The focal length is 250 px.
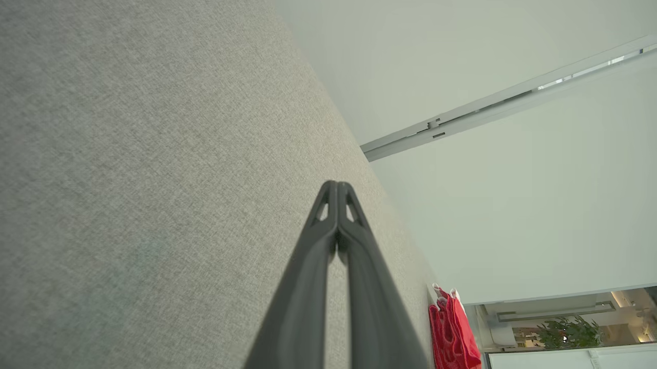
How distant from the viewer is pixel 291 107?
0.779 feet

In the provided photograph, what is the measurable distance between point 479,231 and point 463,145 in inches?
14.36

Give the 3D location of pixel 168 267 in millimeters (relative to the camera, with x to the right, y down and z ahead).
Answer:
(-77, 44, 119)

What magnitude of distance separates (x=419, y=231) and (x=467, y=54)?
0.620 meters

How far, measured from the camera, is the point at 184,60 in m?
0.154

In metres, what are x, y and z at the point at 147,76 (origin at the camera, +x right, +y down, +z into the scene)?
(-0.097, -0.054, 0.131)

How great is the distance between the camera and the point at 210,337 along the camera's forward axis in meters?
0.128

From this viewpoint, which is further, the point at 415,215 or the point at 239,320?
the point at 415,215

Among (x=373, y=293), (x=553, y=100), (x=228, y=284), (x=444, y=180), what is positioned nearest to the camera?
(x=373, y=293)

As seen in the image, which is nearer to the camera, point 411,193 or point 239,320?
point 239,320

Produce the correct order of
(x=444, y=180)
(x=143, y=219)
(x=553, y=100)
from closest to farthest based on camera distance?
(x=143, y=219), (x=553, y=100), (x=444, y=180)

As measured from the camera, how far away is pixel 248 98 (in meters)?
0.191

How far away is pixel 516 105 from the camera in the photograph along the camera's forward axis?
2.001ft

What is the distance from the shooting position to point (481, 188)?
77.7 centimetres

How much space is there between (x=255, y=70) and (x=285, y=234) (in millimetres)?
137

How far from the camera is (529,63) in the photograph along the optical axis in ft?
1.802

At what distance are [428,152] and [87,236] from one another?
30.34 inches

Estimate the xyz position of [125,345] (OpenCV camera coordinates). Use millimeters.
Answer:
(-85, 71, 100)

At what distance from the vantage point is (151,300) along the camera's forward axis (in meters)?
0.111

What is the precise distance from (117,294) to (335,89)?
660 millimetres

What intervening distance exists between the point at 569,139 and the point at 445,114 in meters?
0.321

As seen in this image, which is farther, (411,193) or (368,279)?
(411,193)

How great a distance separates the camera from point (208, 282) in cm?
13.3
